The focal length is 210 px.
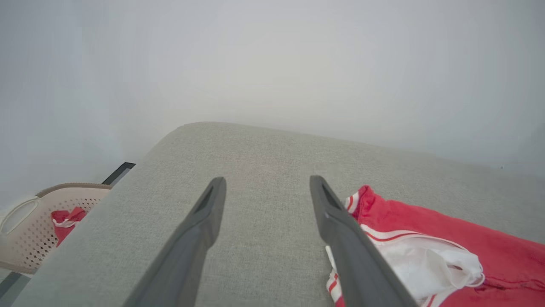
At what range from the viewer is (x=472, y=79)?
1.688 feet

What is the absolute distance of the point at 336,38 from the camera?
0.493m

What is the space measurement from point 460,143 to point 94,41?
3.615 ft

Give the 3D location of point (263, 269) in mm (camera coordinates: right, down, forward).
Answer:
(-8, 128, 221)

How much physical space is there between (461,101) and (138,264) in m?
0.778

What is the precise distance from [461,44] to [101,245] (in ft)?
2.549

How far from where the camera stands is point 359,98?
1.871ft

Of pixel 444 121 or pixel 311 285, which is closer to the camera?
pixel 311 285

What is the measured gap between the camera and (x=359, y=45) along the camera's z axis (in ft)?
1.630

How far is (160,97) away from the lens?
0.640m

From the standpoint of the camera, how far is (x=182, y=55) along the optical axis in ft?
1.830

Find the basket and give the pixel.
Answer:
[30, 226]

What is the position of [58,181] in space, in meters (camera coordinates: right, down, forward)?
(-0.610, 0.096, 0.579)

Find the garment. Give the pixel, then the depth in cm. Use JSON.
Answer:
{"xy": [447, 230], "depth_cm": 25.4}

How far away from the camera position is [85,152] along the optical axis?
65.3 centimetres

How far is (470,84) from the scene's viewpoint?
1.712 feet

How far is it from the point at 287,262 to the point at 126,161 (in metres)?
0.849

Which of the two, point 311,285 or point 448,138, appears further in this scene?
point 448,138

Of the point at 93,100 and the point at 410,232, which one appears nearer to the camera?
the point at 410,232
